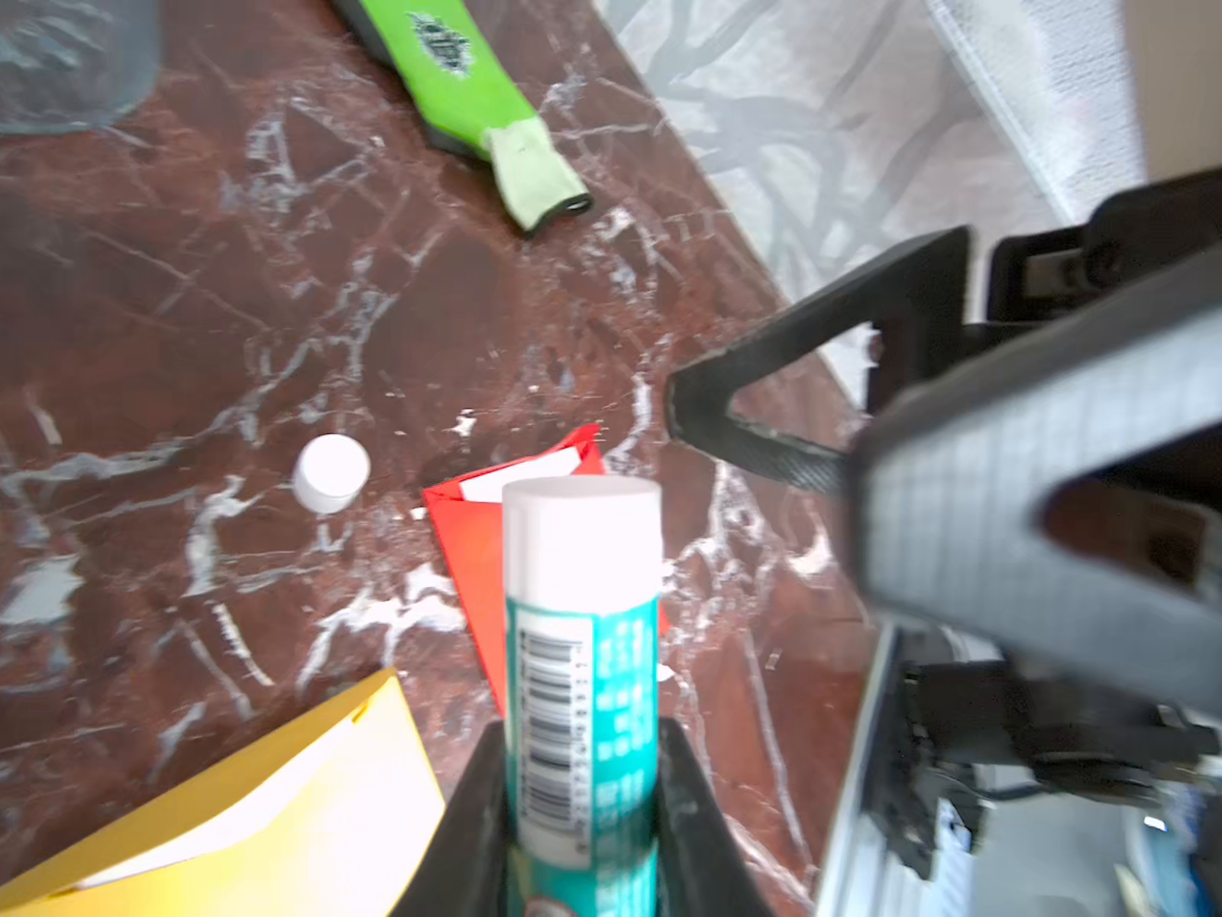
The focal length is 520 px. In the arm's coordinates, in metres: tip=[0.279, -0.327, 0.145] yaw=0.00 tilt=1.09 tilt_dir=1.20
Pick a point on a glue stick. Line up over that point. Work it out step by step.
Glue stick: pixel (580, 636)
Where the gripper would land: (584, 747)
Offset right in the picture ≈ -0.023 m
Offset up in the picture ≈ 0.011 m
Picture right, in the arm's axes = (cos(yaw), sin(yaw)) = (cos(0.00), sin(0.00)) = (1.000, 0.000)
Picture up, in the arm's axes = (-sin(yaw), cos(yaw)) = (0.000, 1.000)
Move = offset right · picture right + offset up · picture up = -0.023 · (1.000, 0.000) + 0.011 · (0.000, 1.000) = (-0.023, 0.011) m
Target = tip + move = (0.279, -0.327) + (-0.023, 0.011) = (0.256, -0.316) m
Distance to move = √((-0.023)² + 0.011²) = 0.025 m
Lined up before the move (within 0.02 m)? 0.025 ≥ 0.02, so no
